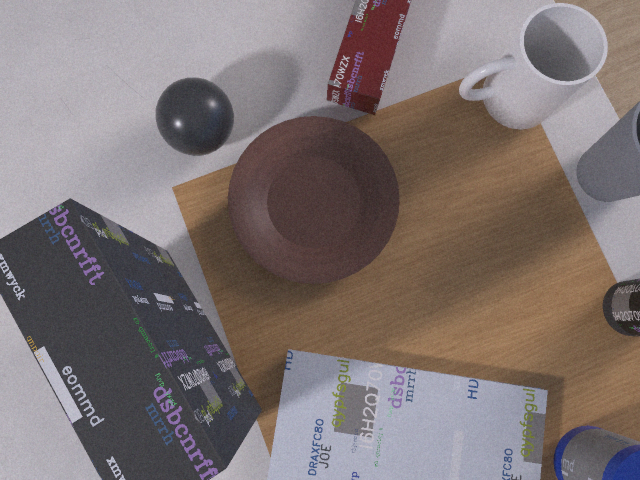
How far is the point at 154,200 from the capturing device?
50.0 centimetres

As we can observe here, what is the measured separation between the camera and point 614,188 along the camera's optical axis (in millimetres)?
461

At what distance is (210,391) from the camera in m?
0.335

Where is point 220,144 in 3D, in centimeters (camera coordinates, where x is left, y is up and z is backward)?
(8.6, 8.3, -47.5)

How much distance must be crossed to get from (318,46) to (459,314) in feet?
0.930

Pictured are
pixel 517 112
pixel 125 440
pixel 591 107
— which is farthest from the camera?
pixel 591 107

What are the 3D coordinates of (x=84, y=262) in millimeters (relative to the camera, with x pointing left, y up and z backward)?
(123, -12, -287)

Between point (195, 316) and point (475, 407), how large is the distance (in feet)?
0.798

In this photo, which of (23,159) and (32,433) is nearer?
(32,433)

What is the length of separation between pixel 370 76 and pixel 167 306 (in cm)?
26.6

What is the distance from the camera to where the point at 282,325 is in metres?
0.483

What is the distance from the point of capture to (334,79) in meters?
0.481

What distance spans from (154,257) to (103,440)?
0.552 ft

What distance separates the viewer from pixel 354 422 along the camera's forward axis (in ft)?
1.496

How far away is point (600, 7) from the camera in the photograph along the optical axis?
1528 mm

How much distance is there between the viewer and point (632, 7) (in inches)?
60.20

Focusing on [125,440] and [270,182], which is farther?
[270,182]
